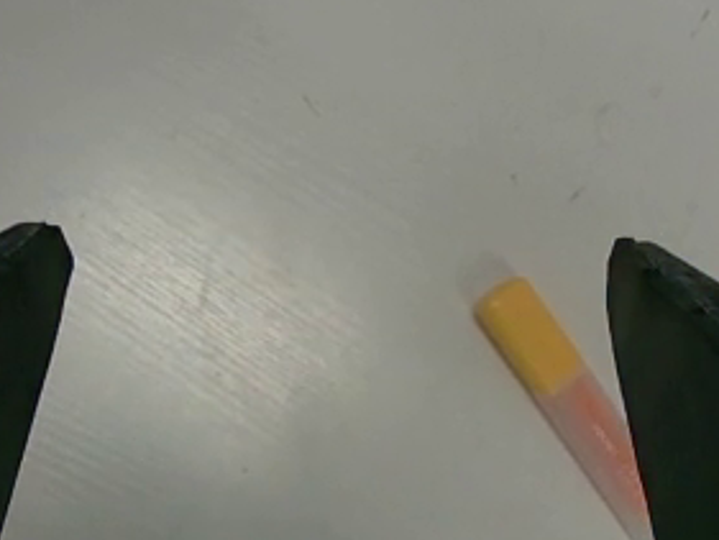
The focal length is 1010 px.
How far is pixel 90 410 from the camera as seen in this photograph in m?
0.375

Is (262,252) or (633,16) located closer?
(262,252)

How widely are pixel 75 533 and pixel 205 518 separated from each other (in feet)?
0.150

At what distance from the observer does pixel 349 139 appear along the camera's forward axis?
40.2cm

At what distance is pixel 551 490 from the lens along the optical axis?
393 mm

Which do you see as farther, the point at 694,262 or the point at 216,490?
the point at 694,262

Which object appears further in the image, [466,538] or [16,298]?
[466,538]

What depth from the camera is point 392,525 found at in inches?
15.09

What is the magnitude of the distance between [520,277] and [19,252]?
28.1cm

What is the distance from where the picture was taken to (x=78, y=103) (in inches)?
15.35

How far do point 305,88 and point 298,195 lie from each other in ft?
0.146

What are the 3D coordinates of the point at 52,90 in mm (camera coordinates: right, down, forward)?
(-120, -70, 389)

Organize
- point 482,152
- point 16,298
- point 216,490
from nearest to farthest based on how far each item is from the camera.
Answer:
point 16,298
point 216,490
point 482,152

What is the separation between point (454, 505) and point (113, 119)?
0.196 meters

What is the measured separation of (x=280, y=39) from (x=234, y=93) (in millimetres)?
30

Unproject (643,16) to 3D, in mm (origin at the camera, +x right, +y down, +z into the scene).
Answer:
(124, -110, 427)

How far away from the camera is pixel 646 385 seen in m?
0.131

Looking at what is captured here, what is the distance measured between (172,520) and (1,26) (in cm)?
20.0

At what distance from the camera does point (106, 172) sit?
0.387m

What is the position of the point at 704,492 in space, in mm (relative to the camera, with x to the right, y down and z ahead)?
(37, 24, 111)

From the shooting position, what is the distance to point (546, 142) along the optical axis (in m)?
0.413

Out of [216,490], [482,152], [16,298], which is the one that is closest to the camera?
[16,298]

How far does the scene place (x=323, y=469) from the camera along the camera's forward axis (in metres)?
0.383
